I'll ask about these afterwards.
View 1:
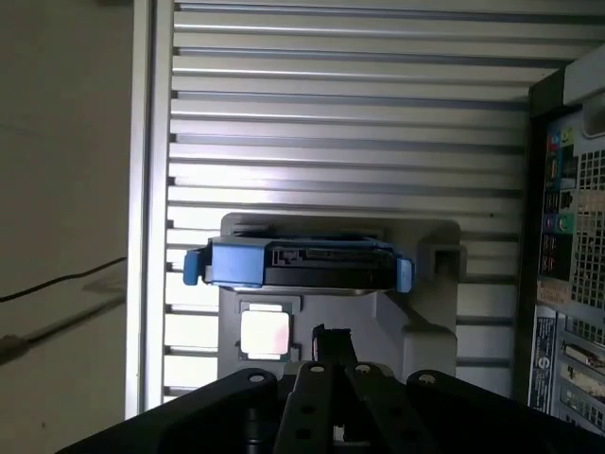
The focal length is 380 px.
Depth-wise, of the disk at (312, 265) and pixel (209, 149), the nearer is the disk at (312, 265).
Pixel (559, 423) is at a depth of 87 millimeters.
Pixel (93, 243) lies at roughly 1112 millimeters from the camera.
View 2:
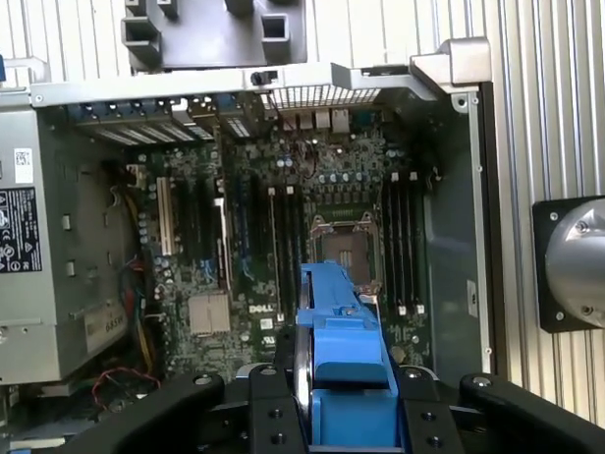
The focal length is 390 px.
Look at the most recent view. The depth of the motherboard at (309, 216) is 442 millimeters.
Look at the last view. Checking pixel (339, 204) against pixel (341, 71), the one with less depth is pixel (341, 71).
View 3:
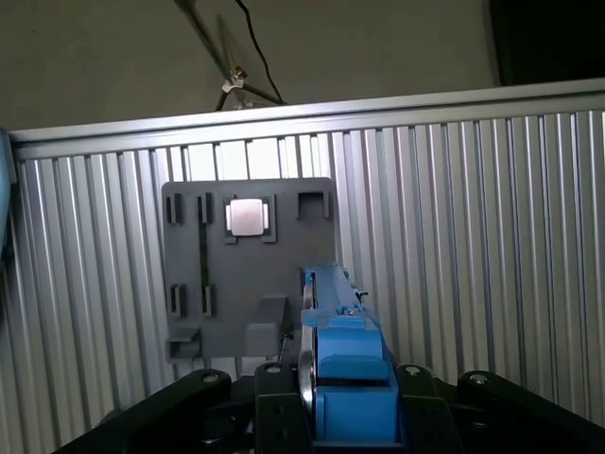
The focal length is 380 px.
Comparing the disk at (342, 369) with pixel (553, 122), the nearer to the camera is the disk at (342, 369).
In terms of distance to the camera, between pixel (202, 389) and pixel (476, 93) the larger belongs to pixel (476, 93).
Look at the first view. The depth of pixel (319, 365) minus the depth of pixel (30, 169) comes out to -988 millimeters.
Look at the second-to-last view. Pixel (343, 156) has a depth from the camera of 440 millimeters.
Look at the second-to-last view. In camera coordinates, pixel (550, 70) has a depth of 458 millimeters.
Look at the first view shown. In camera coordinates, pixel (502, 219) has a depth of 340 millimeters.
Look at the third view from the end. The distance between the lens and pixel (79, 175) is 1107 millimeters.
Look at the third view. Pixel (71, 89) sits 1193 millimeters from the camera.
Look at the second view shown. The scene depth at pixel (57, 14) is 443 millimeters.
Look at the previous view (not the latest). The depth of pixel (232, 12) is 440 millimeters.
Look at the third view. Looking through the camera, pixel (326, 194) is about 433 millimeters away.
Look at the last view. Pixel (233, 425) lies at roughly 109 millimeters from the camera.
